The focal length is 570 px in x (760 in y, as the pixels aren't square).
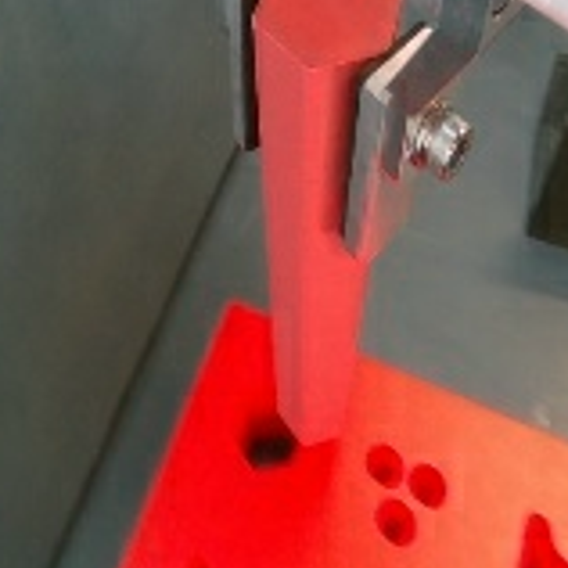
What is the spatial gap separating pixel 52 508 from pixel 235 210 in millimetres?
186

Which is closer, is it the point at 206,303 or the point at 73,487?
the point at 73,487

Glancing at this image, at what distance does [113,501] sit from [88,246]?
0.359 feet

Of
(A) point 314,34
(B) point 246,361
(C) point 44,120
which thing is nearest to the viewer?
(A) point 314,34

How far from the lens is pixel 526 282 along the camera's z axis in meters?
0.363

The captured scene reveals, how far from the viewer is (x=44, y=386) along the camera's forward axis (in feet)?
0.982

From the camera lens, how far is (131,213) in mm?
347

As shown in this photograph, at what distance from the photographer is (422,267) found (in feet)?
1.217

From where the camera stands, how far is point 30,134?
0.309 metres

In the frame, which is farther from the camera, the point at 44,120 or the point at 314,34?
the point at 44,120

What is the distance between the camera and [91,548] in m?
0.299

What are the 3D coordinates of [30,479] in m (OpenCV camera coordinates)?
(-0.131, 0.076, 0.289)

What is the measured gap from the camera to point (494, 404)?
328 millimetres

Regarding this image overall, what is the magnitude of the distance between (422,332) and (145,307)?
0.563 ft

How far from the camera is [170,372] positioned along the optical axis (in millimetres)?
344

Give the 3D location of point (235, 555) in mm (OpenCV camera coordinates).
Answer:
(-21, 90, 248)

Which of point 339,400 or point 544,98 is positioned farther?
point 544,98

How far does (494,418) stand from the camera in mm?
271

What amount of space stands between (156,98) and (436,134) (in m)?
0.294

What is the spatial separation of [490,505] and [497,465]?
0.050 feet

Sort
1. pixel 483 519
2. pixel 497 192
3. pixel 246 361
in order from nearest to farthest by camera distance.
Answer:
pixel 483 519, pixel 246 361, pixel 497 192

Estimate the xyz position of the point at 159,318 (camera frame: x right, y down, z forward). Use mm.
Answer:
(-78, 16, 355)

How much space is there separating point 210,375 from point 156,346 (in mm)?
78
